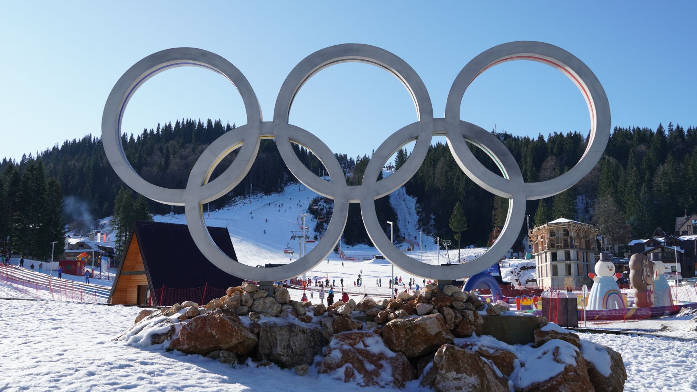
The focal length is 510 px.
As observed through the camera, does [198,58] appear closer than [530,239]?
Yes

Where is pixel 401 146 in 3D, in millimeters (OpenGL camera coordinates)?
(1408, 1312, -13414)

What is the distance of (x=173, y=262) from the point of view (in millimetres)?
23594

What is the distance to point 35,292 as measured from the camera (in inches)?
1236

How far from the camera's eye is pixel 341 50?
1338cm

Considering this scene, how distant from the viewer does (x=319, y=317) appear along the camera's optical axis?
41.0 ft

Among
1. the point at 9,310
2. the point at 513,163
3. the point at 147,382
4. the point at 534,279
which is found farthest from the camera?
the point at 534,279

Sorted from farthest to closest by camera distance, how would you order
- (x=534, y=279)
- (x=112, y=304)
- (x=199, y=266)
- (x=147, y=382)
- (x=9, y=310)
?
(x=534, y=279) → (x=199, y=266) → (x=112, y=304) → (x=9, y=310) → (x=147, y=382)

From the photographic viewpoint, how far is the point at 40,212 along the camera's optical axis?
62406mm

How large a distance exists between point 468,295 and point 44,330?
1127 centimetres

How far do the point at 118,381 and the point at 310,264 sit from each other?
5418 millimetres

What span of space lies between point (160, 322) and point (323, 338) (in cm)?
374

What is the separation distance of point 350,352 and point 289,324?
1601mm

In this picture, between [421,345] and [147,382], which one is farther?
[421,345]

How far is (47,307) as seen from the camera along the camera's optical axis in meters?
18.8

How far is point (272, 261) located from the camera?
2908 inches

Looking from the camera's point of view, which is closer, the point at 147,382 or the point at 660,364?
the point at 147,382

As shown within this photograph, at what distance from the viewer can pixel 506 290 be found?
137 feet

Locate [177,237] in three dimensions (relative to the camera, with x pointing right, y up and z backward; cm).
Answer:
(-830, -200, -2456)

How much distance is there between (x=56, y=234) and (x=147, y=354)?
204 ft

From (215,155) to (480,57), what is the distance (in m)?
7.49

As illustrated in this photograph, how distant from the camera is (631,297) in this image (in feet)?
127

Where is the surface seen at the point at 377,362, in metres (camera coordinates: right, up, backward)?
(0.61, -3.53, -10.72)
